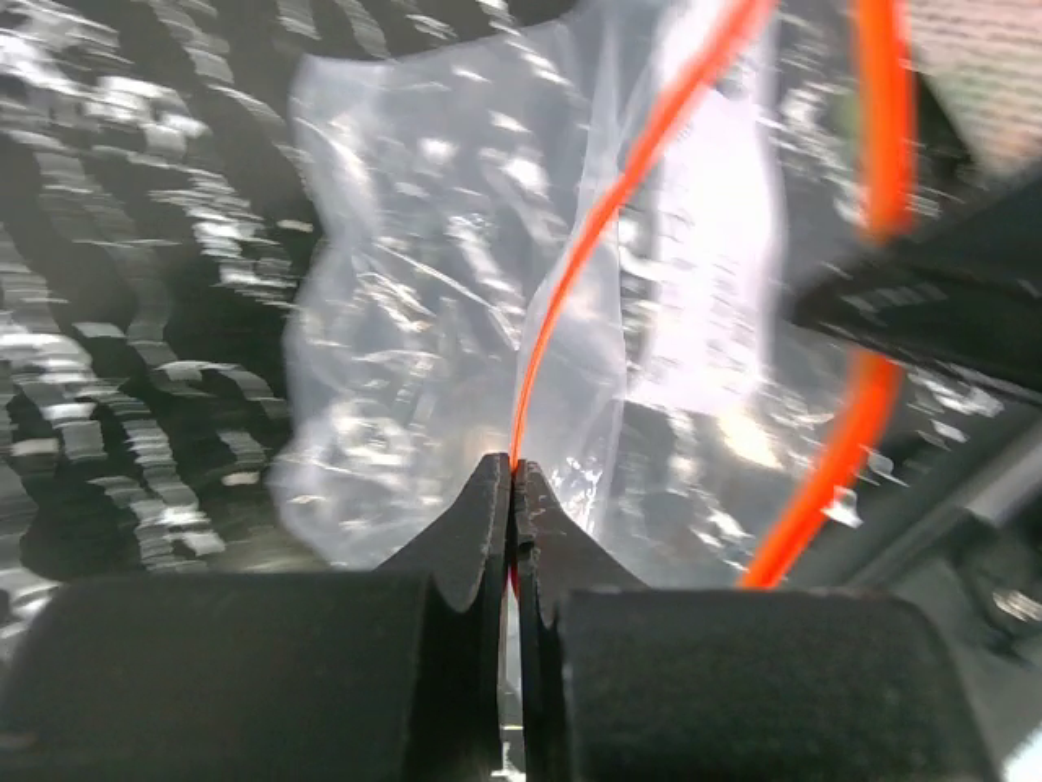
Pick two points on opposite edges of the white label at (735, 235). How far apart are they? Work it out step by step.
Real size ≈ 7.2 cm
Edges: (658, 225), (780, 241)
Size in pixels = √((780 − 658)² + (241 − 225)²) = 123 px
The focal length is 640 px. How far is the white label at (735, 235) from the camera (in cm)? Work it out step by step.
Distance from the camera = focal length × real size ÷ size in pixels = 640 × 7.2 ÷ 123 = 37.5 cm
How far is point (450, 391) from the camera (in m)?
0.319
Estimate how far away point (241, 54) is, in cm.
32.2
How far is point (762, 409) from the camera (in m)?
0.346
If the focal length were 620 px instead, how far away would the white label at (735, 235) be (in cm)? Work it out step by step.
Distance from the camera = focal length × real size ÷ size in pixels = 620 × 7.2 ÷ 123 = 36.3 cm
